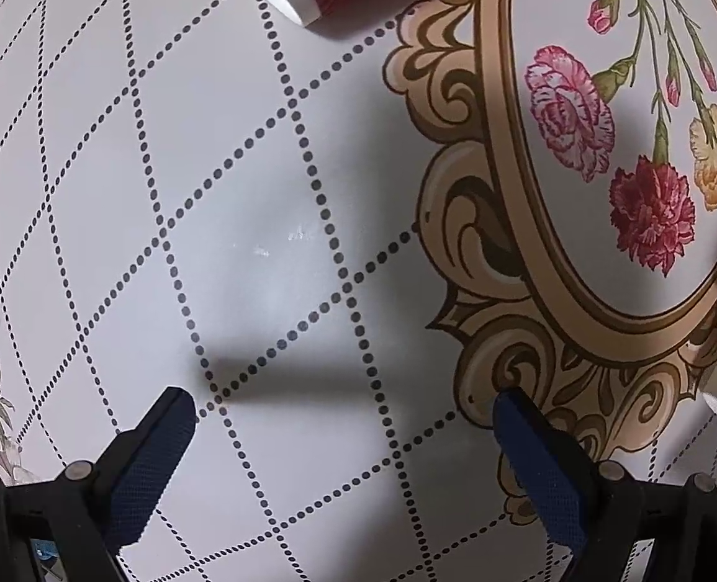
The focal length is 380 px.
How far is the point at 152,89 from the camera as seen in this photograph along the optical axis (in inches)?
4.54

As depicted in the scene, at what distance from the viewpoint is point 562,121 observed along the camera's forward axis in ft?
0.368

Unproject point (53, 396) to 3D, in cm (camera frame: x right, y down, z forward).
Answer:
(-14.9, 5.4, 13.8)

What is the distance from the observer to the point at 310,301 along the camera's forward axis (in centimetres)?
12.5

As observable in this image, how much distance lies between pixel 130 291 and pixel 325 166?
88 millimetres

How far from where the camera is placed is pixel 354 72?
0.371 ft

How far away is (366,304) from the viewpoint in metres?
0.125

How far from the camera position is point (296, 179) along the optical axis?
119 millimetres

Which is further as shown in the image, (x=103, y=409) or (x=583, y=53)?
(x=103, y=409)

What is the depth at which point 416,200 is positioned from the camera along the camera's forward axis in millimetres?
119

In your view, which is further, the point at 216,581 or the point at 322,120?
the point at 216,581

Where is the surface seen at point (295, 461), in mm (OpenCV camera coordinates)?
(-24, 66, 135)

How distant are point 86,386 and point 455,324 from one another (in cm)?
15.7

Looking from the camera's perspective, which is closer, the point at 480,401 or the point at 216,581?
the point at 480,401

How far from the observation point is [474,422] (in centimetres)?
13.0

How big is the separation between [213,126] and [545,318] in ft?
0.441

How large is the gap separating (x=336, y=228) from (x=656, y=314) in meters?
0.133

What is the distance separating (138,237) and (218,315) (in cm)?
4.4

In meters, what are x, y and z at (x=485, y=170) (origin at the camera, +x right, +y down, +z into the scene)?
(0.042, -0.040, 0.117)

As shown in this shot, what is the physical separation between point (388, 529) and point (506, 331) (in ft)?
0.314

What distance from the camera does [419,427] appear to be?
0.131 meters
